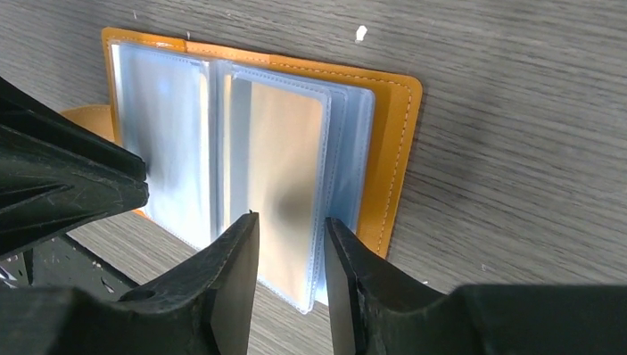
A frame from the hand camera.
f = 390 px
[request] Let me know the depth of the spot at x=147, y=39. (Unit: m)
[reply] approx. 0.178 meters
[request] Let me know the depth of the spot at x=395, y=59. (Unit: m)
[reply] approx. 0.131 meters
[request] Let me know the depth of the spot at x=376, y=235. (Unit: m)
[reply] approx. 0.154 meters
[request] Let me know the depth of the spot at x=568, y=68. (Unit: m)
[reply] approx. 0.110 meters
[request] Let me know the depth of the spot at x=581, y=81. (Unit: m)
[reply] approx. 0.110 meters
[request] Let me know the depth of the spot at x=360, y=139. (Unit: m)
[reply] approx. 0.138 meters
